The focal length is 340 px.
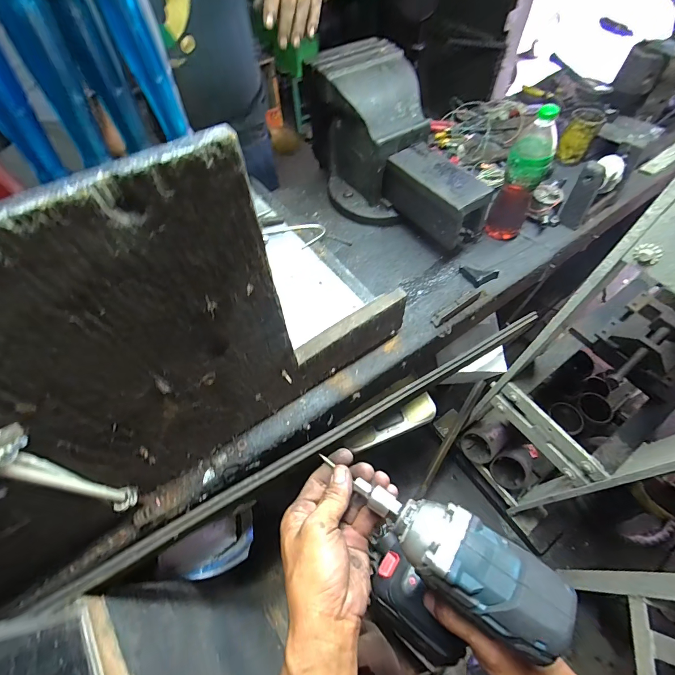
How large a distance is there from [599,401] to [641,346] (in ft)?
1.772

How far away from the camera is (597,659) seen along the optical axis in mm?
1093

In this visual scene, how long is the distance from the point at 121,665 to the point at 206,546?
33.7cm

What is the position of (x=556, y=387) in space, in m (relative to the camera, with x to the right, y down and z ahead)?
(0.802, 0.182, 1.262)

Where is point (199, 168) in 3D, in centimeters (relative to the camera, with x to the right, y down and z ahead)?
(-9.8, -12.0, 24.6)

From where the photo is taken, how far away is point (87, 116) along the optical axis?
9.15 inches

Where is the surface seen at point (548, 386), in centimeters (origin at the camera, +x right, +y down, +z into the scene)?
(78.9, 18.3, 128.9)

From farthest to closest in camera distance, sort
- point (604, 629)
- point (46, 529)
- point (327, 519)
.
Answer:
1. point (604, 629)
2. point (46, 529)
3. point (327, 519)

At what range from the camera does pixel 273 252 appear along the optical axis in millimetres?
760

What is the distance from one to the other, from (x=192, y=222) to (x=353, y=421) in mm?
435

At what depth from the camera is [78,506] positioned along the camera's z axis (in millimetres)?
439

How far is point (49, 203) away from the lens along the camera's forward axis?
0.208 meters

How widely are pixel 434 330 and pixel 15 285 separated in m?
0.608

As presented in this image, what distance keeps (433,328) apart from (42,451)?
60.5cm

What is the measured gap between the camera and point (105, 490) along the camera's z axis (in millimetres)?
422

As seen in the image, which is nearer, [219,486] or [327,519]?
[327,519]

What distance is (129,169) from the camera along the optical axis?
0.738 ft

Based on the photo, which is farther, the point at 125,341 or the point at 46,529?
the point at 46,529

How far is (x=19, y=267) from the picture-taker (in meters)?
0.221

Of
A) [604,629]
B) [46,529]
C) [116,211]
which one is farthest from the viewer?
[604,629]

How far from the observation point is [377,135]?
72.3 centimetres

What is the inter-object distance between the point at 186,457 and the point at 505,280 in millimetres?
703

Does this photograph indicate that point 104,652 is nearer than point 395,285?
Yes
